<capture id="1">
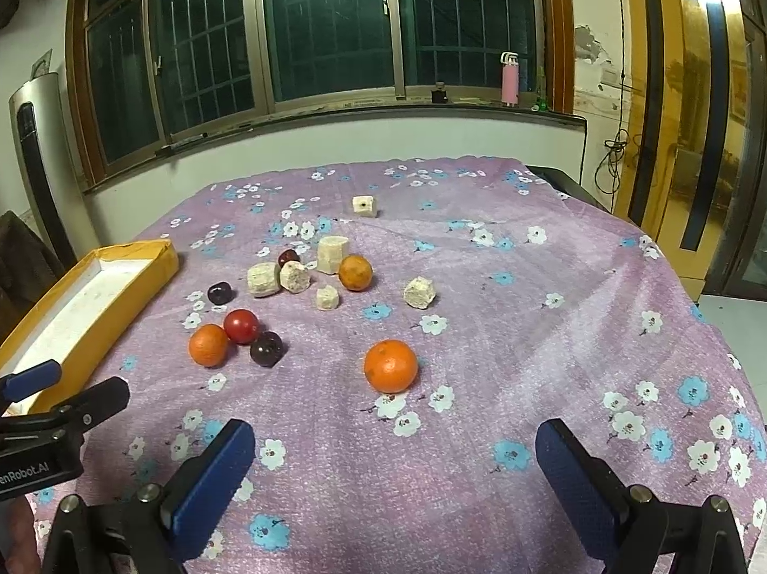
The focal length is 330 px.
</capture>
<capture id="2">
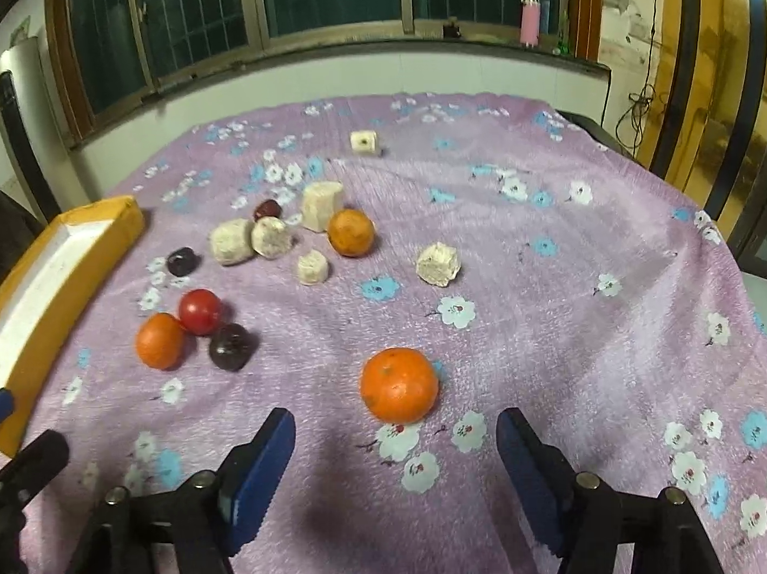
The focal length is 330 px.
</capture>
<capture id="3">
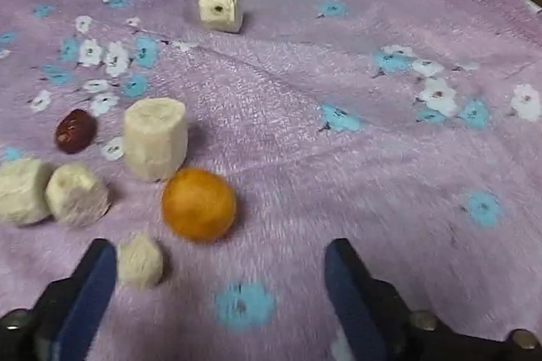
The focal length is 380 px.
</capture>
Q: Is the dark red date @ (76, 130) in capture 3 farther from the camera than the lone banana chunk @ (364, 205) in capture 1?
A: no
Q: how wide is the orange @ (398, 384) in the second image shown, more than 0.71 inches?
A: yes
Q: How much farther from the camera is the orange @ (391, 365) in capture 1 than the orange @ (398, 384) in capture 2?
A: 2.6 inches
